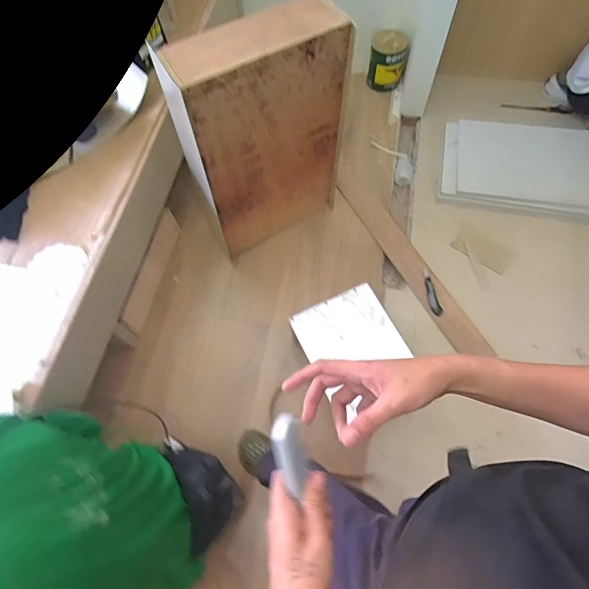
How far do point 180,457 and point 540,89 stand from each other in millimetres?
2114

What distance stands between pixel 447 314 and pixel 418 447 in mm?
464

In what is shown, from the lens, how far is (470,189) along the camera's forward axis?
5.017 ft

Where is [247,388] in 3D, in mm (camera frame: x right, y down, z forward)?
(-164, 330, 1365)

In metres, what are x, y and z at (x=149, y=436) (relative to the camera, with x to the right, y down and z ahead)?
(-0.398, 0.388, 1.069)

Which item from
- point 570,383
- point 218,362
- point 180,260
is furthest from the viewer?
point 180,260

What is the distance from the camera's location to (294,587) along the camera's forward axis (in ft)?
1.040

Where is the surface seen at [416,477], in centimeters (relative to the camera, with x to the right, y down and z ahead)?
(37.4, 56.5, 121.8)

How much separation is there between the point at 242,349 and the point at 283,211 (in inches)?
20.94

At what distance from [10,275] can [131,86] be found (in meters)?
0.683

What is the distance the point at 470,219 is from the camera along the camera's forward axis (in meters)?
1.613

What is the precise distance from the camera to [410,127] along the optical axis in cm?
182.4

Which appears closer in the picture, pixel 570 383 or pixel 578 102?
pixel 570 383

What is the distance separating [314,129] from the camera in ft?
4.093

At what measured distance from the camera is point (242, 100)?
100.9 centimetres

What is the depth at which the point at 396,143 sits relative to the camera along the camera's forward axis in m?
1.761

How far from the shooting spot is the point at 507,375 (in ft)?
1.195

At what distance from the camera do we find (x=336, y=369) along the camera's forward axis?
388 mm

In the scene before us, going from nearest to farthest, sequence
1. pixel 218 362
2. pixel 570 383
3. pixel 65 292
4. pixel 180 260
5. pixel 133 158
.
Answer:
pixel 570 383 < pixel 65 292 < pixel 133 158 < pixel 218 362 < pixel 180 260

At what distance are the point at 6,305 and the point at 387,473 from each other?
122.7 centimetres

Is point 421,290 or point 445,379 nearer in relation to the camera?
point 445,379

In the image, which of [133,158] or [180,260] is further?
[180,260]

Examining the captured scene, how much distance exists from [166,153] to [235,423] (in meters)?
0.970
